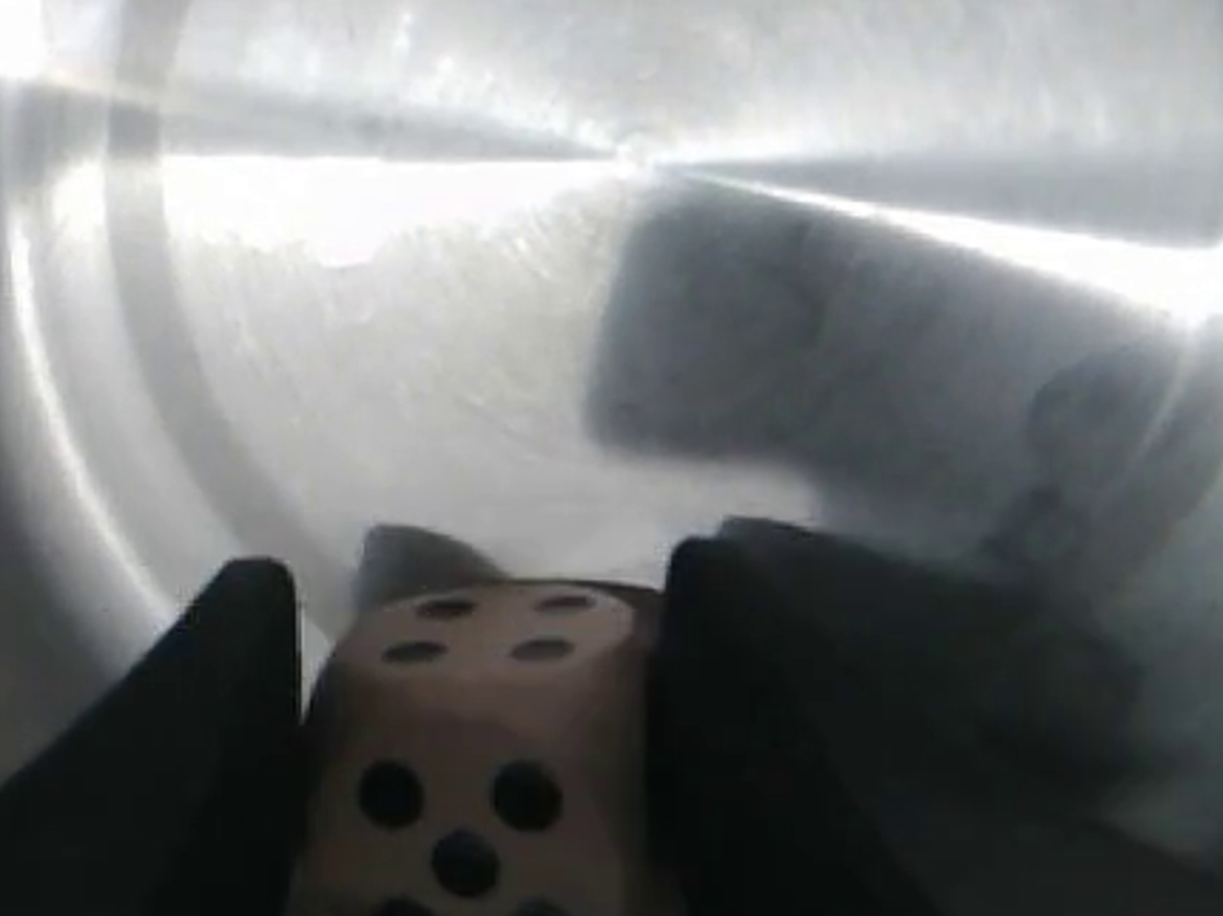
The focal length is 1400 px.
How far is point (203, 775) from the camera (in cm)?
8.2
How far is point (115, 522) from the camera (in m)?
0.149
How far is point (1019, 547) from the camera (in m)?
0.128
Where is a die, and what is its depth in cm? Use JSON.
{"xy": [479, 874], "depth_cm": 10.5}
